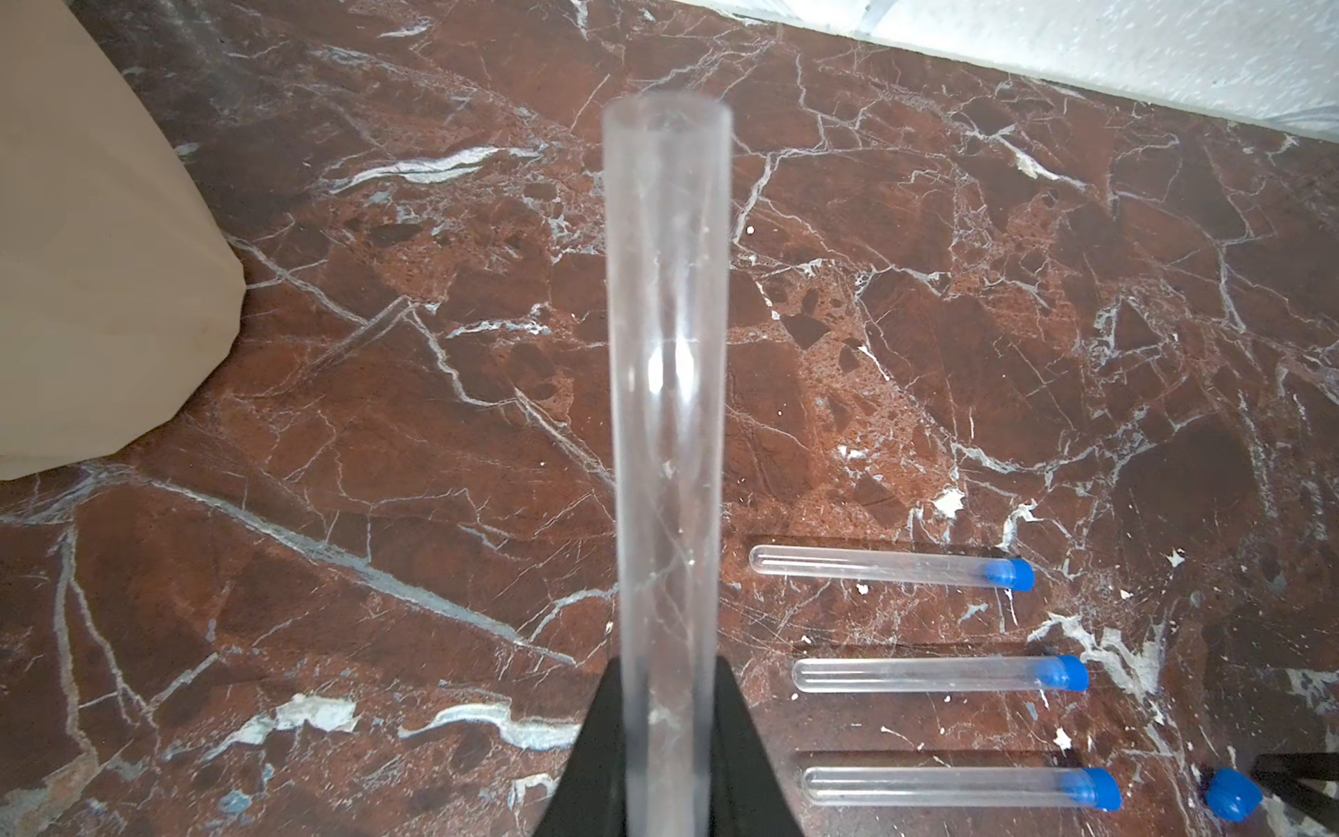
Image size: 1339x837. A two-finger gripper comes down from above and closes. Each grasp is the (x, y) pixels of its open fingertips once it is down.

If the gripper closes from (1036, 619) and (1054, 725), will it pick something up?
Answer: Yes

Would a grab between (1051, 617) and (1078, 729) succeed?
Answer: Yes

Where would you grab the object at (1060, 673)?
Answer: [[1027, 616], [1056, 733]]

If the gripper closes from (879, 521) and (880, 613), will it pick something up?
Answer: Yes

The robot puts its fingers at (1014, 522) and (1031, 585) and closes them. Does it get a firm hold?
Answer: No

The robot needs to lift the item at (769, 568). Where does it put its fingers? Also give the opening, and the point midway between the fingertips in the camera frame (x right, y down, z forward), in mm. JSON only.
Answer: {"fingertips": [[882, 530], [888, 605]], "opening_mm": 37, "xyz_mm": [120, 79, 260]}

